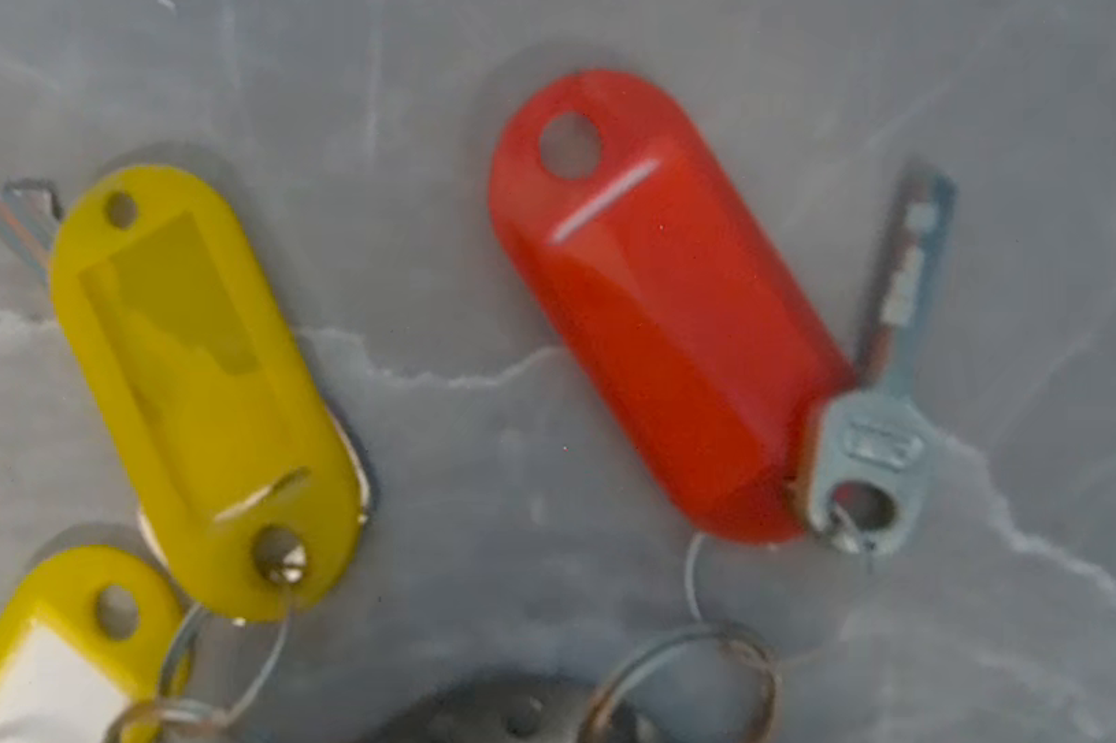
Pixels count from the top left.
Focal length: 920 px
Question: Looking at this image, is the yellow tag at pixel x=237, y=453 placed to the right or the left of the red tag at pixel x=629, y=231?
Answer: Left.

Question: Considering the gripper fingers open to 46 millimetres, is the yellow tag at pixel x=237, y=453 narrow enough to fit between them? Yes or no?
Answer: Yes.

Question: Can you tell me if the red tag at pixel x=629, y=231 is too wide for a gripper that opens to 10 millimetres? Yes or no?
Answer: Yes.

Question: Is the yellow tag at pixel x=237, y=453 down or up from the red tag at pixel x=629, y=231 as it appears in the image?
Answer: Down.

